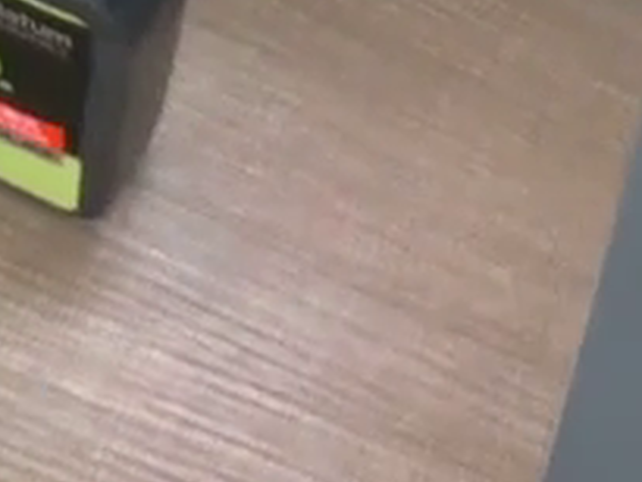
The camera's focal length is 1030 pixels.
Q1. What's the distance between pixel [133, 386] and pixel [361, 208]? (Unit: meters) Round it. Just the number.
A1. 0.08

Q2. Estimate the distance between the camera and pixel [95, 270]. (Unit: meters) Round it. Just the number.
A2. 0.26

Q3. Which one is farther, camera-wise: pixel [486, 214] or pixel [133, 386]?
A3. pixel [486, 214]

Q4. Quick one: depth of pixel [286, 330]? (Unit: meters) Round it. Just the number.
A4. 0.26

Q5. If you measured straight from pixel [158, 164] to pixel [468, 145] with a ruler, what would you get? (Unit: meters) Round it. Just the number.
A5. 0.09

Q6. Give me the direct distance from pixel [286, 330] to pixel [486, 214]. (Unit: meters) Round it. Just the number.
A6. 0.07

